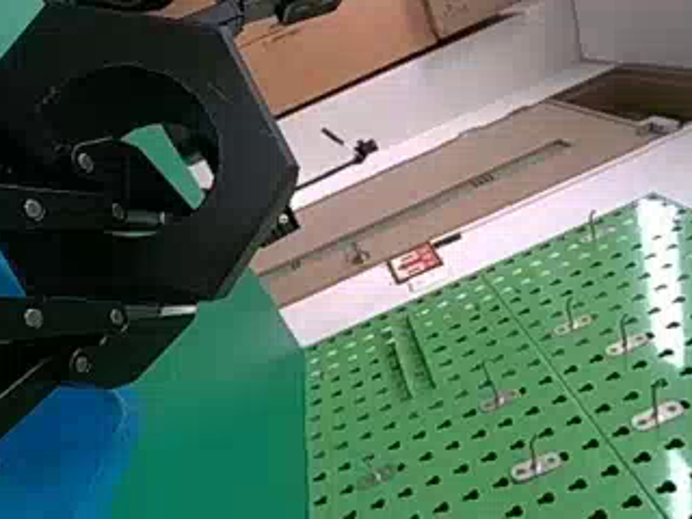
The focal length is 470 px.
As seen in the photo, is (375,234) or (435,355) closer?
(435,355)

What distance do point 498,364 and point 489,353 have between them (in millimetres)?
36

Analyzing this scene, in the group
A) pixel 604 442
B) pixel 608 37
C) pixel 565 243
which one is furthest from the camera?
pixel 608 37

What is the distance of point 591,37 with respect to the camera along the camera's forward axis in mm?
2691

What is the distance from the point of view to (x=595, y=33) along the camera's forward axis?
262.3 centimetres

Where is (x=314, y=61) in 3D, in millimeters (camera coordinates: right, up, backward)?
(-179, 1157, -2754)

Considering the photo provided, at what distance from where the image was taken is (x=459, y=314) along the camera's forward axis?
1.07 m

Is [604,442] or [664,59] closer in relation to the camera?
[604,442]

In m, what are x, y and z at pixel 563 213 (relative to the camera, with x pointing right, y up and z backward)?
(0.691, 0.148, -1.434)

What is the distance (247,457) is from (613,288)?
770 mm

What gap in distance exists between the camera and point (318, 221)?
7.899ft

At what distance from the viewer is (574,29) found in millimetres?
2763

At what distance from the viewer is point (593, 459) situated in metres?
0.66

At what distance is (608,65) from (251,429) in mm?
2909

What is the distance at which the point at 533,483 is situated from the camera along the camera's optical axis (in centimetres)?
67.0

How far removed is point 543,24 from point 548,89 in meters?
0.40

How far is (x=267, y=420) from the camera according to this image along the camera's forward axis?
826 millimetres

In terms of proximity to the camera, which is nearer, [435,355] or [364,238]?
[435,355]

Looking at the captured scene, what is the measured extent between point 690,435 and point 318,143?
8.583ft

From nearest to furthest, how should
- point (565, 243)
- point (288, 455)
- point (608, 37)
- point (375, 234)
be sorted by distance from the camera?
point (288, 455) < point (565, 243) < point (375, 234) < point (608, 37)

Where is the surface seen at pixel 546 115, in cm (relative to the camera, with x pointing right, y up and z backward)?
(104.8, 75.5, -237.1)

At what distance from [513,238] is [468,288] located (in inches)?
15.26

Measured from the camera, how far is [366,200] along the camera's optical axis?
2391mm
